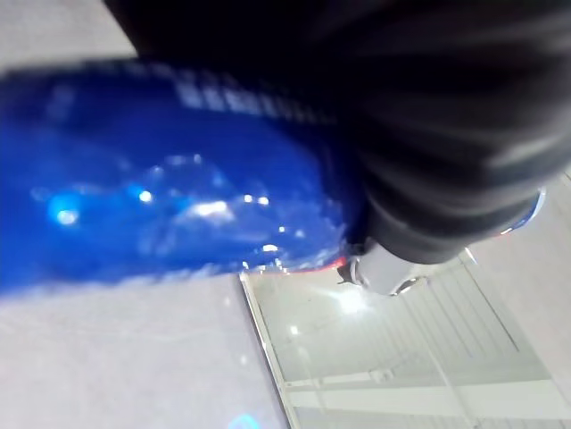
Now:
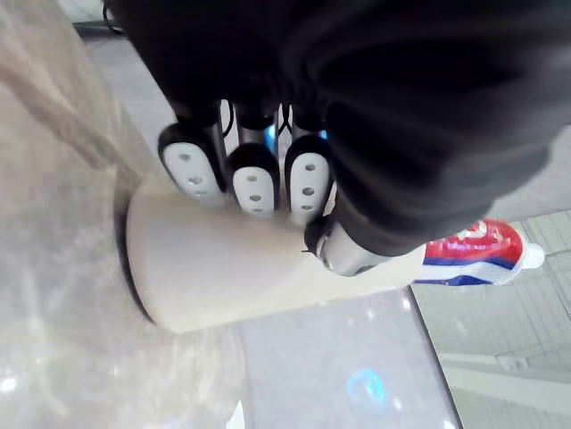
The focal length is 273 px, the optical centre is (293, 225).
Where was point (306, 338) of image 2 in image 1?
[94, 411]
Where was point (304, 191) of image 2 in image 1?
moved
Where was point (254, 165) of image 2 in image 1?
moved
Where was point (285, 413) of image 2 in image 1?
out of view
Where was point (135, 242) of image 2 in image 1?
out of view
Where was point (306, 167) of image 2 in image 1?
moved
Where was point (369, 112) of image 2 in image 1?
on the gripper
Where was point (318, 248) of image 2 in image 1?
on the gripper
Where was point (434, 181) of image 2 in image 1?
on the gripper
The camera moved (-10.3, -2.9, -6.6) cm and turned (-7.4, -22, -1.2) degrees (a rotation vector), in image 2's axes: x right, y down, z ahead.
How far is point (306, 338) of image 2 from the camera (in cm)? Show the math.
Match in image 1: (94, 411)
Lens distortion: small
Without the rotation = (94, 411) rotated by (7.4, 22, 1.2) degrees = (229, 336)
Parallax in x = 229 - 306 = -77 px
Pixels from centre = 229 - 293 = -64 px
Depth = (focal length * move right - pixels from centre * move ahead) / parallax = (273 * (-10.3) - (-64) * (-6.6)) / (-77) = (-2811.9 - 422.4) / (-77) = -3234.3 / (-77) = 42.0 cm
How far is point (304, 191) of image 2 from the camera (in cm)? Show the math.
Match in image 1: it moved, so can't triangulate
Depth: about 10.6 cm
